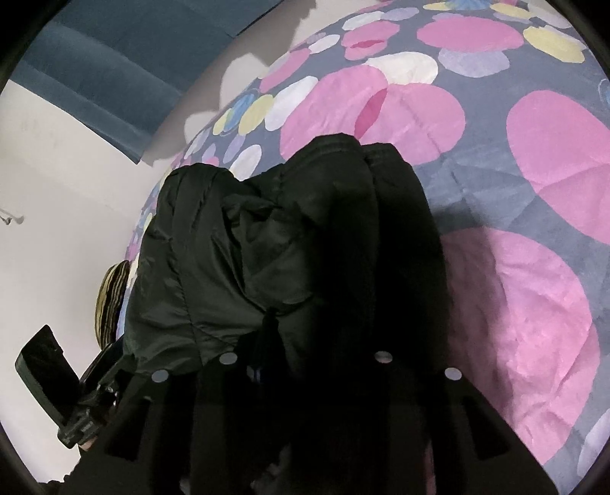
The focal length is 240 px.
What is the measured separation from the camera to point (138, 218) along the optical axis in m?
0.87

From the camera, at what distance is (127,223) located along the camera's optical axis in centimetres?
106.1

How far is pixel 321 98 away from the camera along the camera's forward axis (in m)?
0.26

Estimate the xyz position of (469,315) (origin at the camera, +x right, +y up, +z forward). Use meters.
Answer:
(0.085, -0.030, 0.102)

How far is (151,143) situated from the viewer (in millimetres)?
701

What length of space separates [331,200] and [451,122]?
132 mm

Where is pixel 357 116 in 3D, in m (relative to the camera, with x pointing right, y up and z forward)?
(0.051, 0.147, 0.207)

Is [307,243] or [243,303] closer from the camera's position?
[307,243]

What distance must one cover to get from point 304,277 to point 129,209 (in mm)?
1382

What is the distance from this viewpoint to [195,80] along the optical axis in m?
0.47

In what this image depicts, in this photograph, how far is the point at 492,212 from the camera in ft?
0.35

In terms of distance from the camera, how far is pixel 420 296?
0.11 meters

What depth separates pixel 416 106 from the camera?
0.16m

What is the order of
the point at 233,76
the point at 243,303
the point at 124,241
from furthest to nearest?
the point at 124,241 > the point at 233,76 > the point at 243,303

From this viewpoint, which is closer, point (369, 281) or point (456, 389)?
point (456, 389)

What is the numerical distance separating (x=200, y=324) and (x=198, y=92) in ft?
2.56

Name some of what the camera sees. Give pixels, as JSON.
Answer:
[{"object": "pink-dotted bedspread", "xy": [534, 305]}, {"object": "black jacket", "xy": [290, 244]}]

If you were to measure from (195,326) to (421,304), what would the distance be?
0.14 metres
